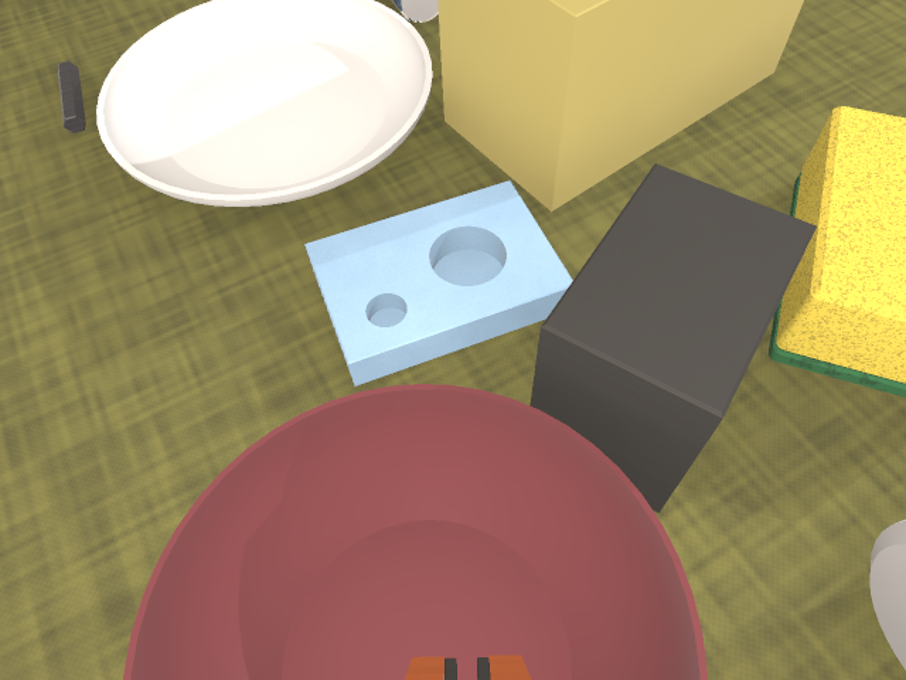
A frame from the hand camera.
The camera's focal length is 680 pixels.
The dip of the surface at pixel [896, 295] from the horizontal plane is 0 degrees.
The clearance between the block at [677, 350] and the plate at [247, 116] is 0.10 m.
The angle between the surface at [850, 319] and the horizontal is 90 degrees.
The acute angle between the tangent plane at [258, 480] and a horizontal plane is 76 degrees.
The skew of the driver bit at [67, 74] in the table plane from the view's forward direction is 18 degrees.
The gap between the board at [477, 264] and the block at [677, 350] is 0.01 m.
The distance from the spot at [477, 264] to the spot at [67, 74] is 0.21 m.
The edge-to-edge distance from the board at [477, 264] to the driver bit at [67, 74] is 0.13 m.
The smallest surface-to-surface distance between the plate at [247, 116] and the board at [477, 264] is 0.02 m.
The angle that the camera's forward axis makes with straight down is 33 degrees.
